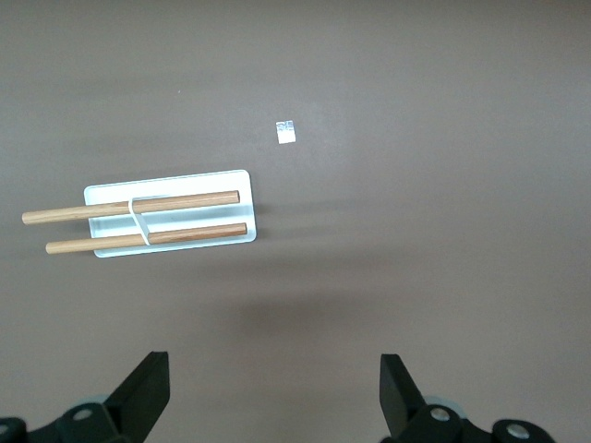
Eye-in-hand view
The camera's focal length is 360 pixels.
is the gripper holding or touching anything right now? no, nothing between the fingers
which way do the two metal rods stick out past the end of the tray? The rods look wooden, not metal, and they stick out past the left end.
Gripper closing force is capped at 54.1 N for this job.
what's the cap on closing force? 54.1 N
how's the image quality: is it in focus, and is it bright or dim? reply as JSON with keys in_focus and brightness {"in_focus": true, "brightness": "dim"}
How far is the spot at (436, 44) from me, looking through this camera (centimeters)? 51.3 cm
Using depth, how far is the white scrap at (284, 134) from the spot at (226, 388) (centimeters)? 40.1 cm
